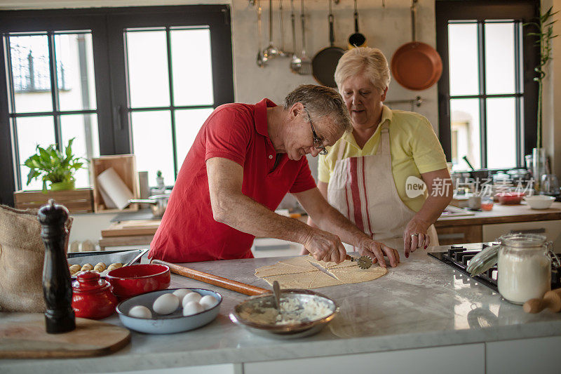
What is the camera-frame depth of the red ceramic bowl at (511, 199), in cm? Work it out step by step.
Opposite edges: (496, 195), (523, 195)
Actual size across the view ~ 18.9 cm
Apparent size = 523 - 496 = 27 px
Focal length ~ 480 px
Depth = focal length * actual size / apparent size = 480 * 18.9 / 27 = 336.0 cm
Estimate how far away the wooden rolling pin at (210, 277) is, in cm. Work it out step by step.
Opposite edges: (150, 262), (264, 293)
Actual size across the view ~ 34.7 cm
Apparent size = sqrt((264 - 150)**2 + (293 - 262)**2) = 118 px
Depth = focal length * actual size / apparent size = 480 * 34.7 / 118 = 141.2 cm
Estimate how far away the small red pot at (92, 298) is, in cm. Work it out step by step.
Opposite edges: (94, 271), (94, 319)
Actual size across the view ~ 11.8 cm
Apparent size = 319 - 271 = 48 px
Depth = focal length * actual size / apparent size = 480 * 11.8 / 48 = 118.0 cm
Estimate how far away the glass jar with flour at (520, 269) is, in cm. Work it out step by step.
Opposite edges: (522, 234), (522, 304)
Actual size across the view ~ 16.8 cm
Apparent size = 304 - 234 = 70 px
Depth = focal length * actual size / apparent size = 480 * 16.8 / 70 = 115.2 cm
